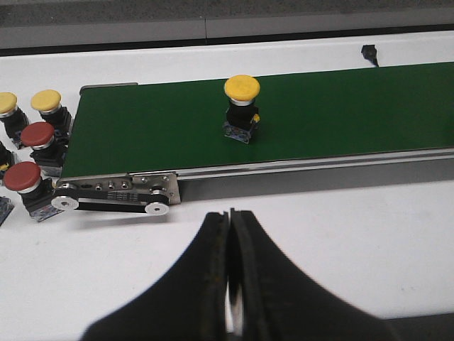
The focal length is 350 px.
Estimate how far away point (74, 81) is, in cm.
58.9
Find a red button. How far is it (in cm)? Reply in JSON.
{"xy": [23, 175], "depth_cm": 38.2}
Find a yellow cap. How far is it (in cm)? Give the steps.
Location: (242, 88)
Edge pixels: (224, 88), (259, 88)
Size in the image = 259 - 224 = 35 px
Physical size ~ 3.6 cm
Distance = focal length * physical size / size in the image = 350 * 3.6 / 35 = 36.0 cm
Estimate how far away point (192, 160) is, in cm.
39.9
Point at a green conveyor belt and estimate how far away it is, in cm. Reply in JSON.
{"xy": [153, 127], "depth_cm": 43.1}
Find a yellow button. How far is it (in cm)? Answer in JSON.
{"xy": [8, 99], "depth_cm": 45.8}
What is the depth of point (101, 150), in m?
0.409
